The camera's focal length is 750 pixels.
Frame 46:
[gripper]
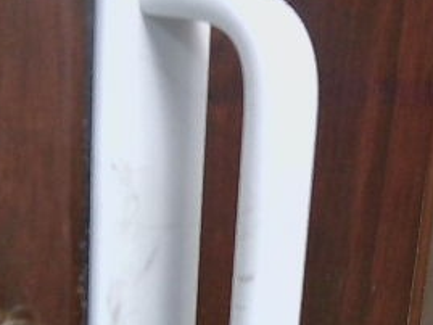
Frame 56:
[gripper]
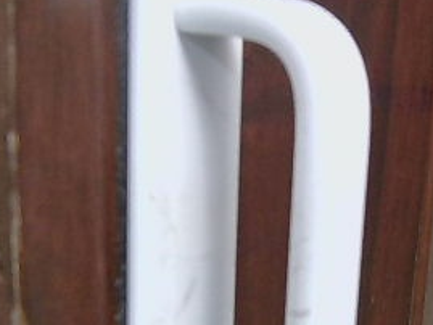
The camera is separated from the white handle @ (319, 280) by 12.2 cm.
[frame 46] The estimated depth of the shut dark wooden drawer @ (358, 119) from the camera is 22.0 cm.
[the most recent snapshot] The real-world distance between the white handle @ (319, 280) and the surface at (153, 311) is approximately 3.8 cm.
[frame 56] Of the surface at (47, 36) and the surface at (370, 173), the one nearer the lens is the surface at (47, 36).
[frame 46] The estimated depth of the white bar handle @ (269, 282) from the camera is 13.0 cm.
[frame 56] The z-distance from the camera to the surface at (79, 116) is 13.1 cm.
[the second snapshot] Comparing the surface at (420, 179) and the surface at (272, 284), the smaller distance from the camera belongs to the surface at (272, 284).
